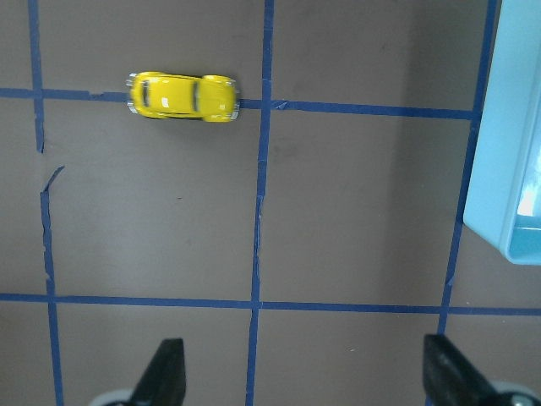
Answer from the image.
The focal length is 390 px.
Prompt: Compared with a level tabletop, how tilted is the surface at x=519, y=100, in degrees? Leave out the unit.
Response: 87

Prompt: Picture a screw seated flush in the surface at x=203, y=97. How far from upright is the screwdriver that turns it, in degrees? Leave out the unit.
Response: 15

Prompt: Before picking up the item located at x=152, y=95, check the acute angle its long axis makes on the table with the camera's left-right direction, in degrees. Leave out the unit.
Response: 3

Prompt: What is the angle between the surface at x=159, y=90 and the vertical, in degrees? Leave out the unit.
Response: 75

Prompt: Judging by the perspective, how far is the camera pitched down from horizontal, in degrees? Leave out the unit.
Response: 77

